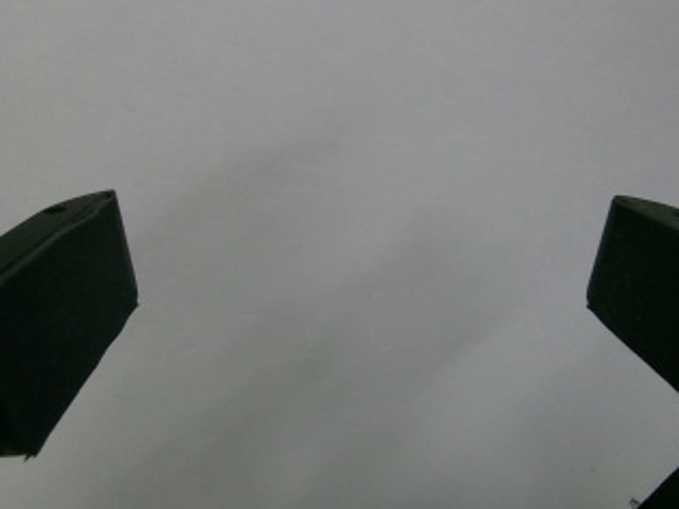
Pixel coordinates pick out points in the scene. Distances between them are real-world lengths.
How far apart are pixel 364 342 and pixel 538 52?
0.165m

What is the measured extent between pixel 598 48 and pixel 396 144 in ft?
0.386

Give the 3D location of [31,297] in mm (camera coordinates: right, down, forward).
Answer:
(-42, 6, 63)

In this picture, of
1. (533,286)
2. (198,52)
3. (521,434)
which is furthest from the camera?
(198,52)

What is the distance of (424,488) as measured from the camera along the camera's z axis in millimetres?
141

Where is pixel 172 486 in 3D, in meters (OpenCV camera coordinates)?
(-0.050, 0.069, 0.138)

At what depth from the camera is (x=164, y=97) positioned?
7.90 inches

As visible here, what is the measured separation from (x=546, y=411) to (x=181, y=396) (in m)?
0.119

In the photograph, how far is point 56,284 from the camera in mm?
68

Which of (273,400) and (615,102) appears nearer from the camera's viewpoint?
(273,400)

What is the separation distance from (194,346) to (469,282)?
0.099 meters

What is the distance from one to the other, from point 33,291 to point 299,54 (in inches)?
7.17

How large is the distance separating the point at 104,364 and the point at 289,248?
73mm

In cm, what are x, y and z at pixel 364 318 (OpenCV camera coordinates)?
(0.9, 2.2, 16.3)

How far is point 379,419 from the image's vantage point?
0.488 feet

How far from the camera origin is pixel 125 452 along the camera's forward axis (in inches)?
5.56

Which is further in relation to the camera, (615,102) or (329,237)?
(615,102)

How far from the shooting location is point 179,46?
214 mm

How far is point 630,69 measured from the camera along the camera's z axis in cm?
21.9

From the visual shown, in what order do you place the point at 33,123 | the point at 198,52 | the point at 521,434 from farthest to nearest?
the point at 198,52
the point at 33,123
the point at 521,434

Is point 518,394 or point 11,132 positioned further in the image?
point 11,132

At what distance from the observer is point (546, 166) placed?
0.635 ft

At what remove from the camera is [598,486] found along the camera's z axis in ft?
0.471
